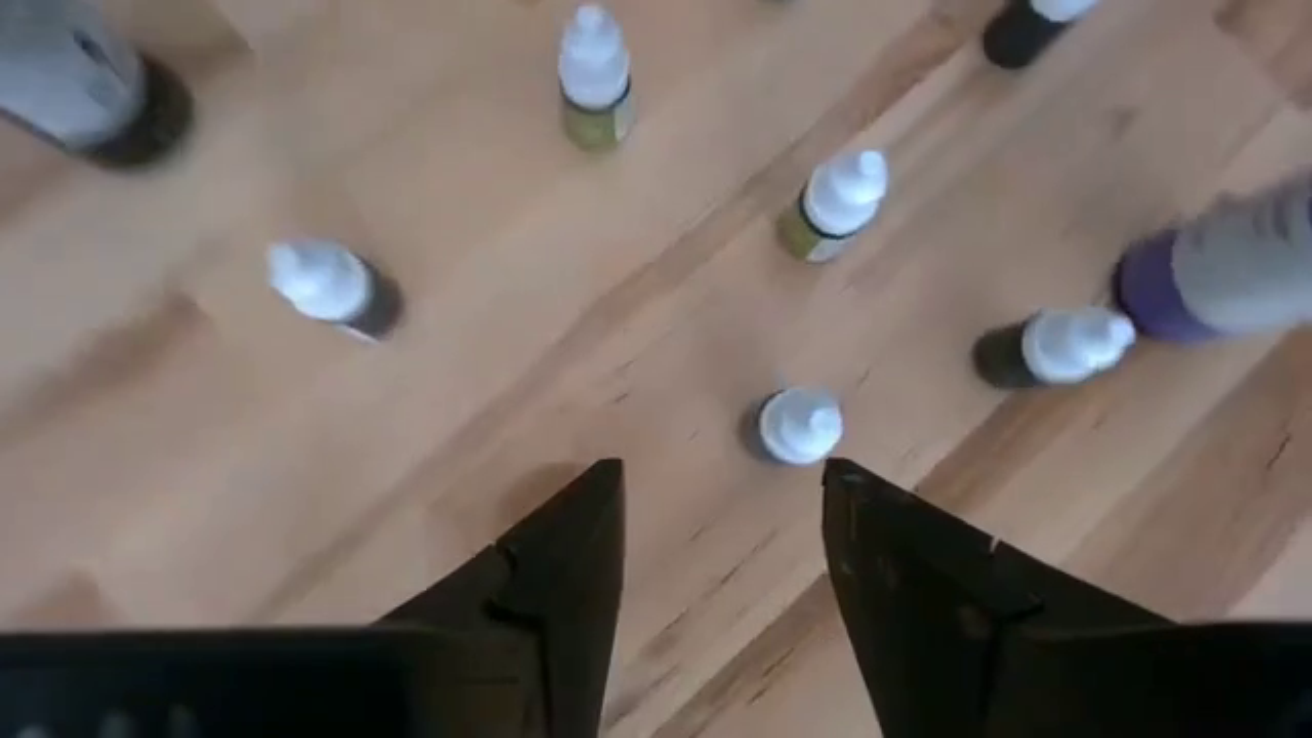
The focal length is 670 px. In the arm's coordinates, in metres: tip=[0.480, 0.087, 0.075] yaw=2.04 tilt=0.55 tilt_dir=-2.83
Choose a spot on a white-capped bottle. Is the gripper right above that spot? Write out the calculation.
White-capped bottle: pixel (800, 427)
Where the gripper would land: (678, 487)
Offset right in the picture ~ 0.022 m
Offset up in the picture ~ 0.012 m
Picture right, in the arm's axes = (cos(yaw), sin(yaw)) = (cos(2.04), sin(2.04)) = (-0.452, 0.892)
Picture up, in the arm's axes = (-sin(yaw), cos(yaw)) = (-0.892, -0.452)
Move = offset right * picture right + offset up * picture up = 0.022 * (-0.452, 0.892) + 0.012 * (-0.892, -0.452) = (-0.021, 0.014) m
New position = tip + move = (0.480, 0.087) + (-0.021, 0.014) = (0.459, 0.101) m
Length of the move = sqrt((-0.021)**2 + 0.014**2) = 0.025 m
Lined up (within 0.02 m)? 0.025 >= 0.02, so no
